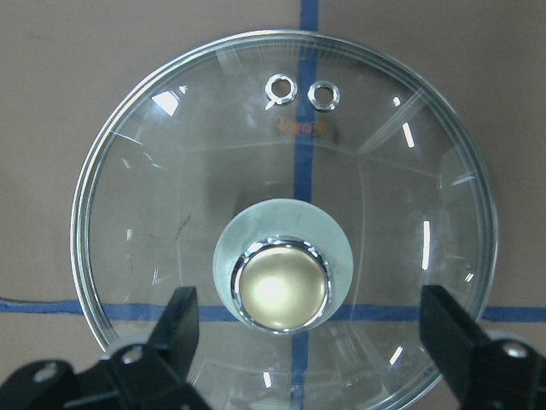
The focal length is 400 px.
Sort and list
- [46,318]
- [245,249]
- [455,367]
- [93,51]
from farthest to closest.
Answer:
[46,318]
[93,51]
[245,249]
[455,367]

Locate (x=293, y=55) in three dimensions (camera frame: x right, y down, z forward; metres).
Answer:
(0.008, -0.079, 0.215)

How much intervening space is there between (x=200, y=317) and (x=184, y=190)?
0.077 meters

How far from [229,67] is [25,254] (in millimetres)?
161

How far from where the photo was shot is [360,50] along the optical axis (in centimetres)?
21.1

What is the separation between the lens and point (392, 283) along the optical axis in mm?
236

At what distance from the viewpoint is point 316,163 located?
0.224m

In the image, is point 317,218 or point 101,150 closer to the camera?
point 317,218

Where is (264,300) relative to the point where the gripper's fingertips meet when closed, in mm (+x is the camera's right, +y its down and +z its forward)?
(-18, 2, 7)

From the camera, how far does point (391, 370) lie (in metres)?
0.245

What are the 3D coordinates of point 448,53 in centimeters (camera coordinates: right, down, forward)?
(9.1, -8.1, 21.5)

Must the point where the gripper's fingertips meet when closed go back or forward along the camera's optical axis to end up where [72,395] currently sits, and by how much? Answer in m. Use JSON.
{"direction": "back", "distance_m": 0.065}

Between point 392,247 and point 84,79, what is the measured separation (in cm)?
19.6

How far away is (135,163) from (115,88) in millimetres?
42

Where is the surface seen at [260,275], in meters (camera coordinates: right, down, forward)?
(-0.008, 0.030, 0.165)

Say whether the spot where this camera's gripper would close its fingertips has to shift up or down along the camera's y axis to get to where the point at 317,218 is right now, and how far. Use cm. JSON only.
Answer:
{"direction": "up", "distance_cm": 3.2}

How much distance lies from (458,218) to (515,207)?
0.034 m

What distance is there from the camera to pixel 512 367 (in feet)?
0.312

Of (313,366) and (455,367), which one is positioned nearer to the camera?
(455,367)

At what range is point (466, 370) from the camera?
112mm

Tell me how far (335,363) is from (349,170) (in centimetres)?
11.9

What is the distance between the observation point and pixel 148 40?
0.214 metres

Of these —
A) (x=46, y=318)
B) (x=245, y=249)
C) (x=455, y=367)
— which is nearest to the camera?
(x=455, y=367)

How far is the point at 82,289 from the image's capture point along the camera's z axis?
0.231 metres

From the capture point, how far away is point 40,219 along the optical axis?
0.230 meters

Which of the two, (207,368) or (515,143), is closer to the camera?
(515,143)

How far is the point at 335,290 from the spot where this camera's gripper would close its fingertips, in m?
0.032
